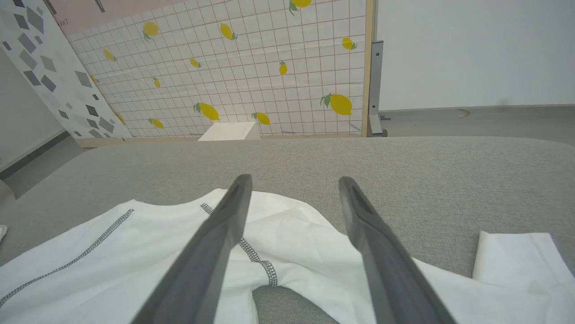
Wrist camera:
What's the depth to the lemon-patterned grid panel at <270, 67>? I need it in millimeters. Answer in a sentence.

Its depth is about 822 millimetres.

I'd like to know which is nearer the camera: pixel <272, 132> or pixel <412, 152>. Answer in a sentence.

Pixel <412, 152> is closer to the camera.

Assess if pixel <316, 213> is at a larger distance from the camera than pixel <183, 145>.

no

Which object, pixel <473, 54> or pixel <399, 118>, has more distance to the camera? Answer in a sentence.

It would be pixel <399, 118>.

What distance is there between the lemon-patterned grid panel at <270, 67> and pixel <183, 145>? I need it in millimeters. Answer in a sentence.

It comes to 490 millimetres.

Does pixel <262, 229> fall at a range of less than 140 millimetres from the camera?

no

Next, the distance between pixel <262, 229> and pixel <412, 152>. I need it in millimeters. Tell me briefly.

Just about 257 millimetres.

